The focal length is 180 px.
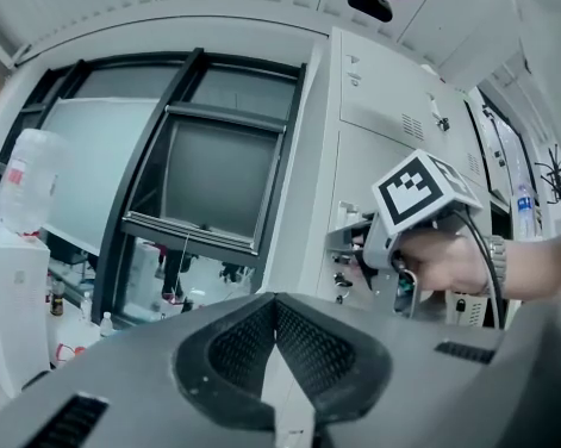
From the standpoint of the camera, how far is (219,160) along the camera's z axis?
1136 millimetres

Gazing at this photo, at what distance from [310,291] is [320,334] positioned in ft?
0.724

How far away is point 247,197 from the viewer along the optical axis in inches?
46.07

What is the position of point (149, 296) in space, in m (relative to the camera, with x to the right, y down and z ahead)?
(-0.947, 0.553, 1.100)

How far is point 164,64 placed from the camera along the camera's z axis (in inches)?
44.05

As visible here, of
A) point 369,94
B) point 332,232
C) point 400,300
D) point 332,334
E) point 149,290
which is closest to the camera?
point 332,334

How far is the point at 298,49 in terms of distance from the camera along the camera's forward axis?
3.358 feet

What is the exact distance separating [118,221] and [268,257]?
0.907 metres

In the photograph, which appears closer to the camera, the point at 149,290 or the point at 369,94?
the point at 369,94

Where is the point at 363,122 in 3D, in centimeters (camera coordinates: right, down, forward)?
(18.6, -21.8, 33.9)

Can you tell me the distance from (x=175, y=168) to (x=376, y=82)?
125.9 centimetres

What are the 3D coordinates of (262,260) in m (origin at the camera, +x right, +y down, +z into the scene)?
(-0.092, 0.192, 0.939)

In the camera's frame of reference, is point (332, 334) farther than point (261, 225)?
No

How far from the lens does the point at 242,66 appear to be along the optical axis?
1.202 metres

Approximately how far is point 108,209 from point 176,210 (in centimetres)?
47.7

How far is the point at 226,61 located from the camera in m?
1.159

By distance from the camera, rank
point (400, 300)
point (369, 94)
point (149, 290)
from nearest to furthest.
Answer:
1. point (400, 300)
2. point (369, 94)
3. point (149, 290)

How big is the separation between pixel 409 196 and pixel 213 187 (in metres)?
1.175

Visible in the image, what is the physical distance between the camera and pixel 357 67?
0.366m

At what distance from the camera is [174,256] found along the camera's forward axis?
44.26 inches

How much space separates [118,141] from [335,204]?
5.077ft

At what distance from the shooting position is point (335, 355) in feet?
0.205
